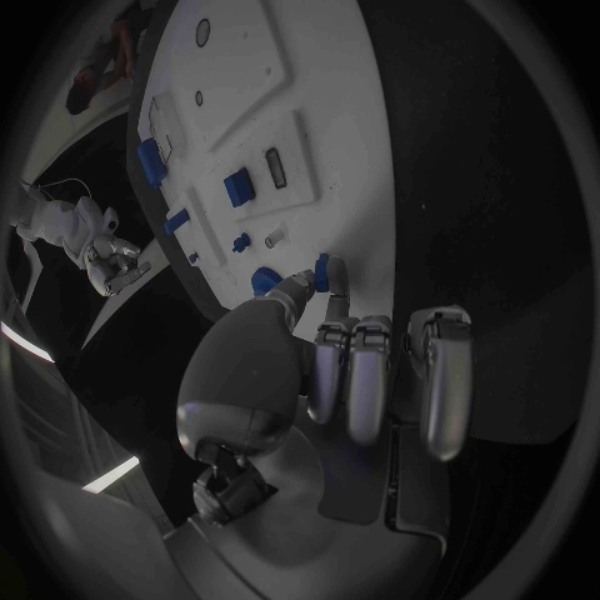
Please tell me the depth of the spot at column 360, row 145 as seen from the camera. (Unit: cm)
8.0cm
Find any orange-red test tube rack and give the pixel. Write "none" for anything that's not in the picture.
none
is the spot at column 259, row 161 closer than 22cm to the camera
Yes
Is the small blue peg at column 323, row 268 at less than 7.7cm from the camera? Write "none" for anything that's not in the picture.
No
